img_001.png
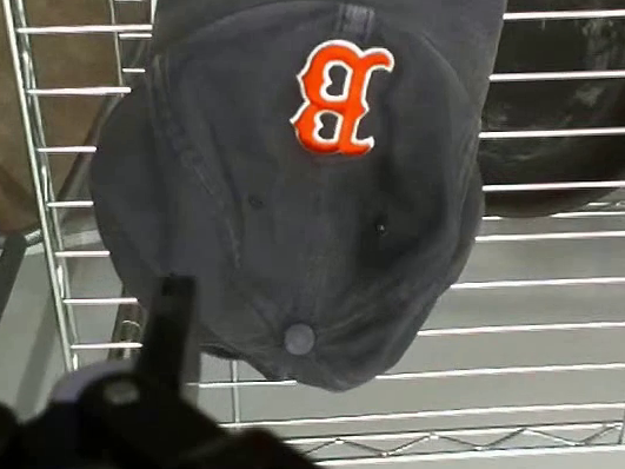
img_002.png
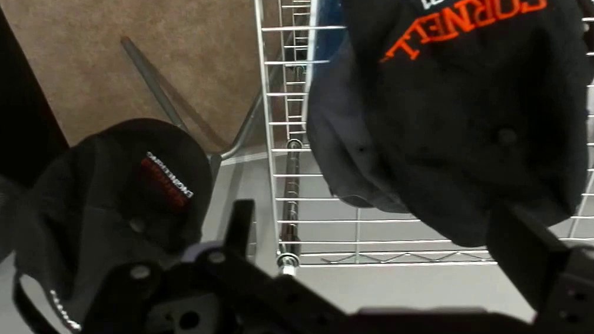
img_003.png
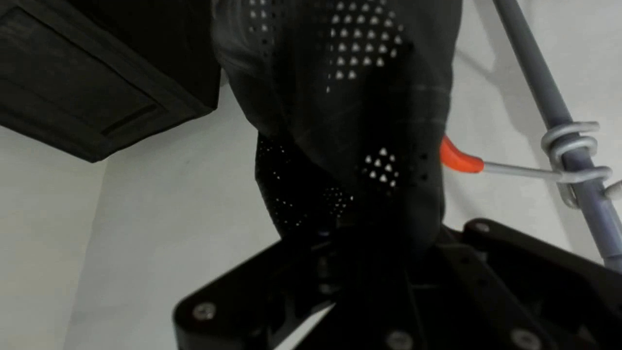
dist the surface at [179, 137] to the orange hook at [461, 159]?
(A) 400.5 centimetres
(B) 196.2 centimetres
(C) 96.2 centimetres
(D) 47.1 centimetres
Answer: (C)
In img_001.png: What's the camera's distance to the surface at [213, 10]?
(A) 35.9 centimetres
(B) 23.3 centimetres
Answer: (A)
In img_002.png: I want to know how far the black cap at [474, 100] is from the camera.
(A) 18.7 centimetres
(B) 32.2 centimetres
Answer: (B)
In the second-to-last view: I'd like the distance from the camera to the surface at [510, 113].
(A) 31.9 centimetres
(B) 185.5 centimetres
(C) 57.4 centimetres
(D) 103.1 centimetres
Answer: (A)
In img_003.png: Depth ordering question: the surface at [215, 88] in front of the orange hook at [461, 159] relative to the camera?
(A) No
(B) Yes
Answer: (A)
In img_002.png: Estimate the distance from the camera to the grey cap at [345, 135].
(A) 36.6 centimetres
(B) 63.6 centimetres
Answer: (A)
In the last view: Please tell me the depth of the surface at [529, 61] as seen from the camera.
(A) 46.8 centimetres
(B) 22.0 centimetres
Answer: (A)
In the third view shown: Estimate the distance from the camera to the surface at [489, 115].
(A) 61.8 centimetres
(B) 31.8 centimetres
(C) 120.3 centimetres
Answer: (A)
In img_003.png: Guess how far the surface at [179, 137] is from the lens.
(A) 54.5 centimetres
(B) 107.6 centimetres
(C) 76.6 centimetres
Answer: (B)
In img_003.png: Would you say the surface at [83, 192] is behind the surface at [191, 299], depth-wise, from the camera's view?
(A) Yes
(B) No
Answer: (A)
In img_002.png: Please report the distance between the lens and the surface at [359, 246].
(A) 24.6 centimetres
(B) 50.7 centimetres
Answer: (B)
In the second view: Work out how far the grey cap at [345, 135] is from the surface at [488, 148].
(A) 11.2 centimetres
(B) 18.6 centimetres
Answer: (A)
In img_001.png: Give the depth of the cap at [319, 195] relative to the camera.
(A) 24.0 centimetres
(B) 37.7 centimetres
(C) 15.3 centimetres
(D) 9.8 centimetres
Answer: (B)
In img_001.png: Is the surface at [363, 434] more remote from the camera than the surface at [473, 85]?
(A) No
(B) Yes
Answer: (B)
